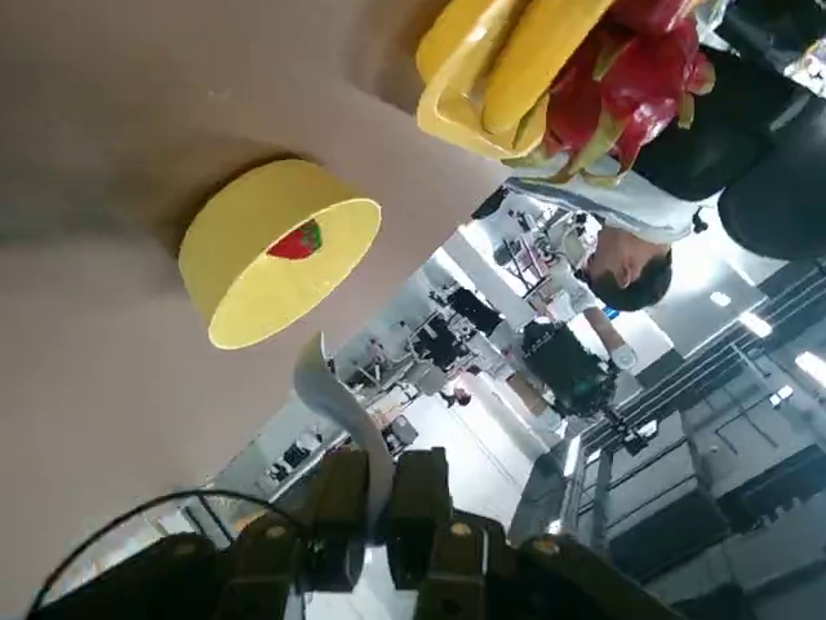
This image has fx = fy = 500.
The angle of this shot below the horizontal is 9°.
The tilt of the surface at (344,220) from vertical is 38°.
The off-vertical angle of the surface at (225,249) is 16°.
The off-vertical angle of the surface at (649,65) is 16°.
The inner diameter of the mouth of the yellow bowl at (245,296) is 110 millimetres.
